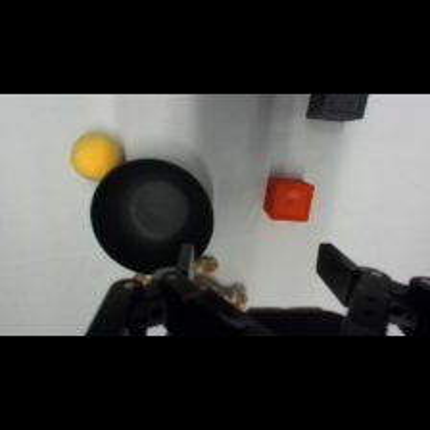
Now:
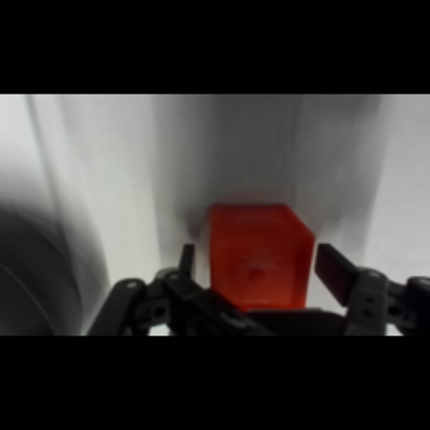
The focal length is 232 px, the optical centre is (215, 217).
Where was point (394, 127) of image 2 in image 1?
[343, 150]
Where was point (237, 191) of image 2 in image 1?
[279, 171]
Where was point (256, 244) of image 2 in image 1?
[291, 187]
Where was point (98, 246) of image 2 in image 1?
[213, 193]
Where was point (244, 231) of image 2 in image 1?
[287, 182]
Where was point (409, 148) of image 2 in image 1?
[349, 158]
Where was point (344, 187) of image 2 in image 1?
[323, 172]
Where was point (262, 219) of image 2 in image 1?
[292, 180]
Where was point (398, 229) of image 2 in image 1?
[345, 193]
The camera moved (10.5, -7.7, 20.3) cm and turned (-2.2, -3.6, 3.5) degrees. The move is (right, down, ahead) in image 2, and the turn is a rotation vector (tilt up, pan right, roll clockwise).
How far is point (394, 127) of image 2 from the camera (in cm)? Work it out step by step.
In image 1: (343, 150)
Lens distortion: small
With the camera's turn undone = (343, 150) rotated by (2.2, 3.6, -3.5) degrees = (360, 129)
Parallax in x = 360 - 394 = -34 px
Pixels from centre = 360 - 215 = 145 px
Depth = (focal length * move right - pixels from centre * move ahead) / parallax = (232 * 10.5 - 145 * 20.3) / (-34) = (2436 - 2943.5) / (-34) = -507.5 / (-34) = 14.9 cm
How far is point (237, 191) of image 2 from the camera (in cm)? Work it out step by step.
In image 1: (279, 171)
Lens distortion: small
With the camera's turn undone = (279, 171) rotated by (2.2, 3.6, -3.5) degrees = (292, 156)
Parallax in x = 292 - 237 = 55 px
Pixels from centre = 292 - 215 = 77 px
Depth = (focal length * move right - pixels from centre * move ahead) / parallax = (232 * 10.5 - 77 * 20.3) / 55 = (2436 - 1563.1) / 55 = 872.9 / 55 = 15.9 cm
